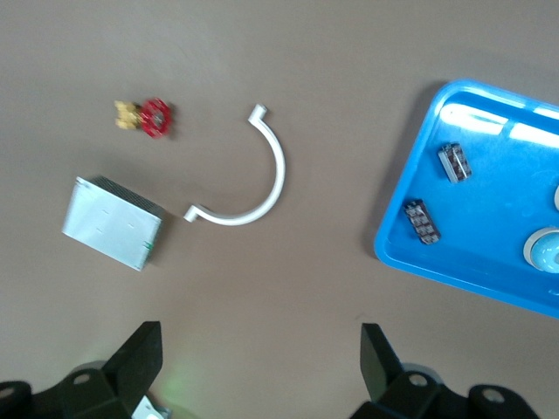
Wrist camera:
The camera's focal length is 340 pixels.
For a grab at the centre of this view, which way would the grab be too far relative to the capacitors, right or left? left
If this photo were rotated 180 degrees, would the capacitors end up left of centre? yes
